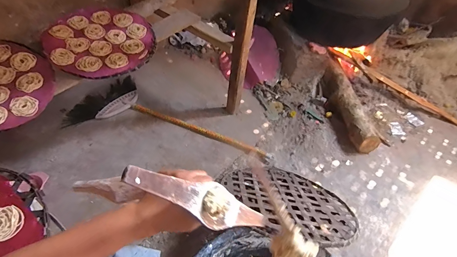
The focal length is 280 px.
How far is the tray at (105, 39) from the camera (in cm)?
95.9
